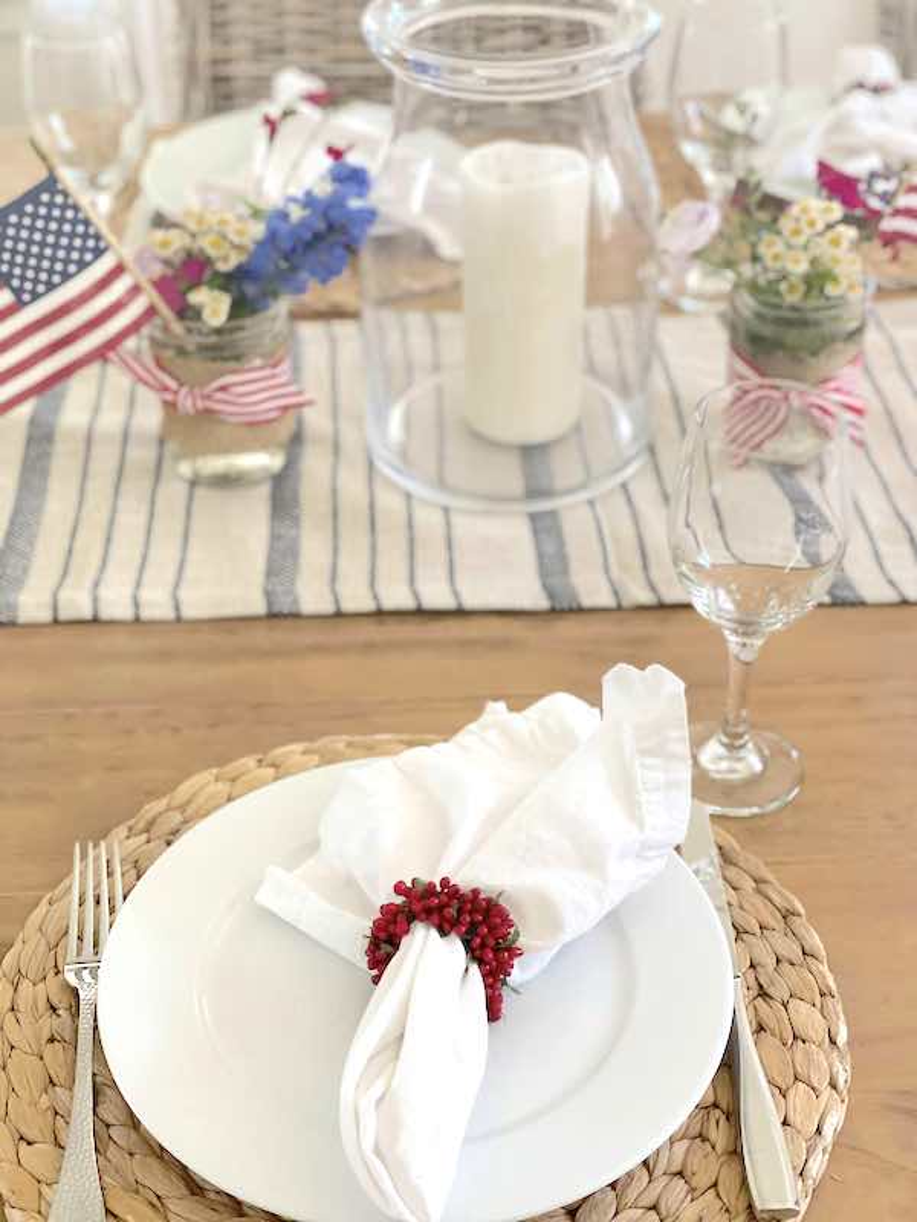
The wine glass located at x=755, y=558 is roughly 7.0cm across.
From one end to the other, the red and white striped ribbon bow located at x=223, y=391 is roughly 10.4cm.
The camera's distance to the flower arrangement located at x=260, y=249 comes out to 117.5cm.
